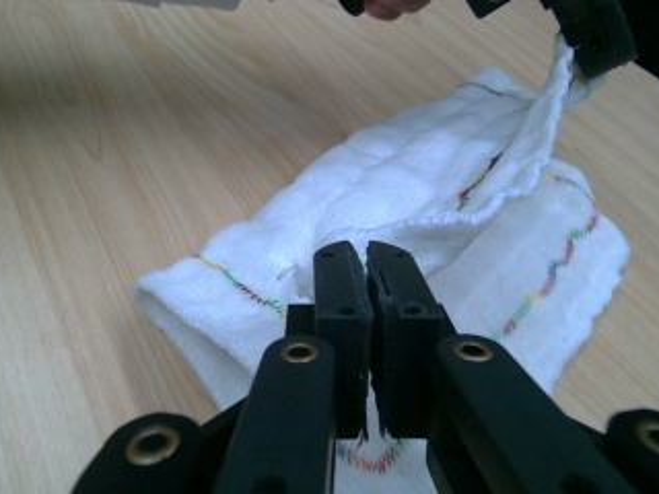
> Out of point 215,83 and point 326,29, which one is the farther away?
Point 326,29
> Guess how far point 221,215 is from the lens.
Approximately 22.3 centimetres
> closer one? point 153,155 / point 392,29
Point 153,155
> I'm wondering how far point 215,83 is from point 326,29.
Approximately 12.0 centimetres
